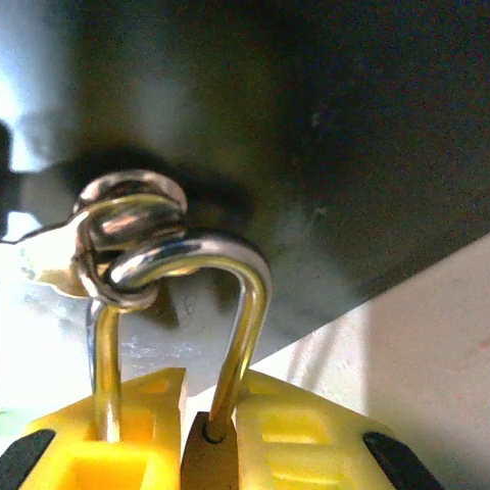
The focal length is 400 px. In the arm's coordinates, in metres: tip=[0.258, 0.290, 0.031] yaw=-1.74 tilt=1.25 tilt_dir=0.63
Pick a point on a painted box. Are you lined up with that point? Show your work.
Painted box: at (317, 133)
Where the gripper would land if lowered vertically: (296, 385)
Gap right in the image: about 0.059 m
Gap up in the image: about 0.033 m
Image right, in the arm's axes = (cos(yaw), sin(yaw)) = (cos(-1.74), sin(-1.74)) = (-0.168, -0.986)
Image up, in the arm's axes = (-sin(yaw), cos(yaw)) = (0.986, -0.168)
Move = gap right * image right + gap up * image up = 0.059 * (-0.168, -0.986) + 0.033 * (0.986, -0.168) = (0.023, -0.064) m
New position = tip + move = (0.258, 0.290) + (0.023, -0.064) = (0.281, 0.226) m
Length of the move = sqrt(0.023^2 + (-0.064)^2) = 0.068 m
Lined up (within 0.02 m)? 0.068 >= 0.02, so no
